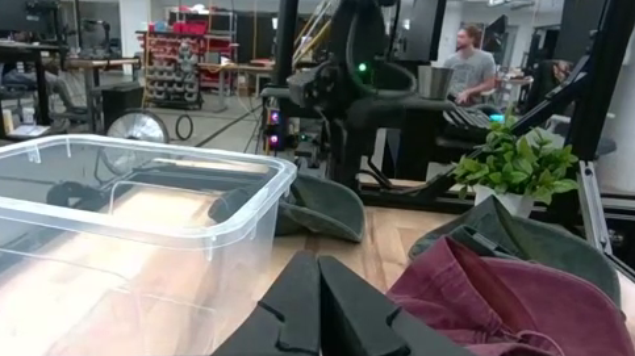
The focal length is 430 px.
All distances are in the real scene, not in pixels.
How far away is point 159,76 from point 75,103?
954 mm

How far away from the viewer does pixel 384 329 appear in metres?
0.068

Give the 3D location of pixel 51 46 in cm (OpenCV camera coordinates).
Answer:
(-239.1, -118.5, 367.1)

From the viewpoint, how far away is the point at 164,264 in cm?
23.5

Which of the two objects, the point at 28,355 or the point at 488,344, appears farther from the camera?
the point at 488,344

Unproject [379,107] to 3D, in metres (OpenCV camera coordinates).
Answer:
(0.073, -0.085, 0.524)

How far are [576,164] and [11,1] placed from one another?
14.149 ft

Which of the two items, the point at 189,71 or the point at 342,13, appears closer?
the point at 342,13

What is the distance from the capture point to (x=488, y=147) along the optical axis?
65.5 centimetres

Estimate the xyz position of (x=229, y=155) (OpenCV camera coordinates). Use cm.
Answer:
(-8.1, -2.0, 38.5)

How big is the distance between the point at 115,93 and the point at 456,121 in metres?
3.951

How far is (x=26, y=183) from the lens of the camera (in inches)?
14.22

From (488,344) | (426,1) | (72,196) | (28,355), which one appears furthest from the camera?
(426,1)

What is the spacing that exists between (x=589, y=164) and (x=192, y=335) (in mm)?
674

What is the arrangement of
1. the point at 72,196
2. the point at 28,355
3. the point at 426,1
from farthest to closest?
the point at 426,1
the point at 72,196
the point at 28,355

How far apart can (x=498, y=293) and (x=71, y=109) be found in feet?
16.180

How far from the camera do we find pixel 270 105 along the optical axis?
1.118 metres

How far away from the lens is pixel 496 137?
2.144 ft

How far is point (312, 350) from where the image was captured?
6.1 cm

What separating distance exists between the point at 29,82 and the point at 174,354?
15.434 feet

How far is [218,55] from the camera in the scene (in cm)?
493.7

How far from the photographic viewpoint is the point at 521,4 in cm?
468.3

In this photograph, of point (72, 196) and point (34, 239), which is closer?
point (34, 239)
